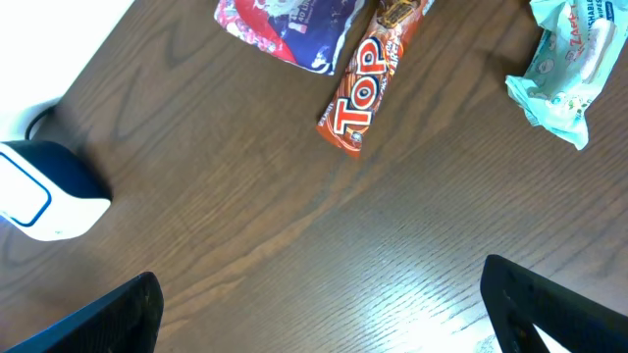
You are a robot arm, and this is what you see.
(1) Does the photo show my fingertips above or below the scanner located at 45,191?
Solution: below
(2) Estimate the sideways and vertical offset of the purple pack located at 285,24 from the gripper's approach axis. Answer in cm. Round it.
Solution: left: 2, up: 8
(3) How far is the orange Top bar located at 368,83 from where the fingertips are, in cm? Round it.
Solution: 23
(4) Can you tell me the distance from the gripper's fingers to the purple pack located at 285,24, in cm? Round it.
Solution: 24
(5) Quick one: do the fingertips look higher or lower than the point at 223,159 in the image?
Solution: lower
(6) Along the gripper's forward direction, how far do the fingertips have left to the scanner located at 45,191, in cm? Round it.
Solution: 25
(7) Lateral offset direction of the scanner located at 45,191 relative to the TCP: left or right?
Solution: left
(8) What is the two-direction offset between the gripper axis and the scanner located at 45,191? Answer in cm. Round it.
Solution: left: 31, down: 10
